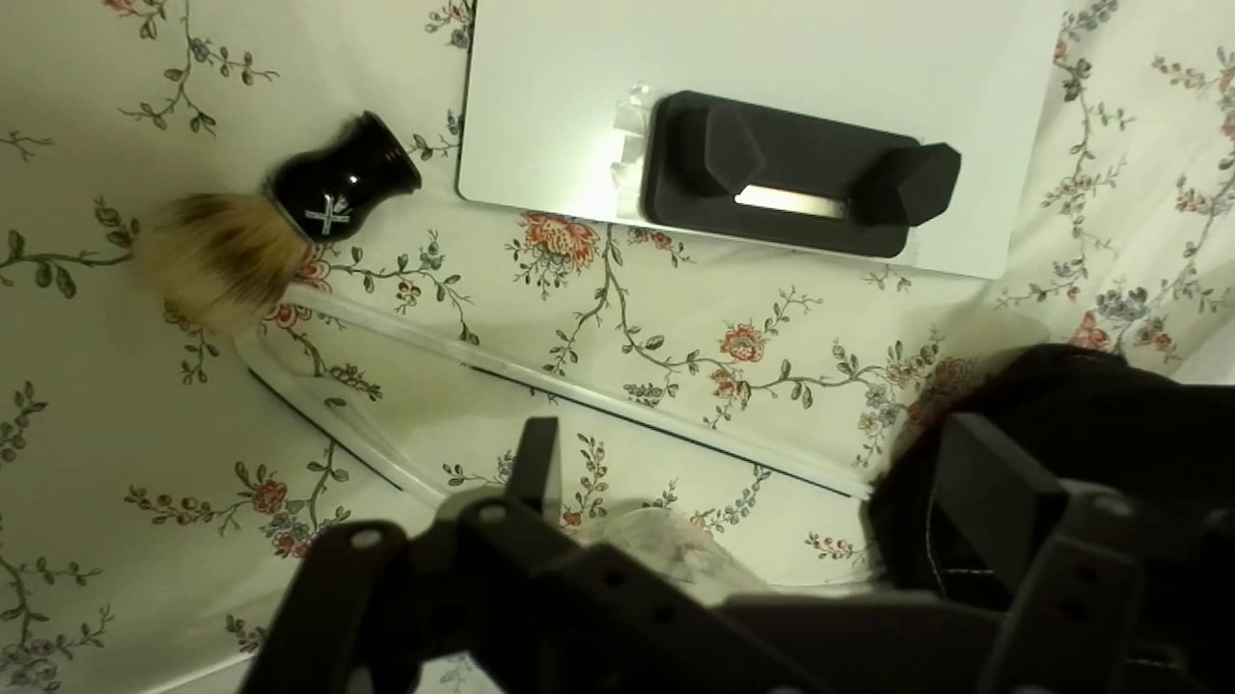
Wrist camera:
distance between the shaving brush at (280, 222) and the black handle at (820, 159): 0.25 metres
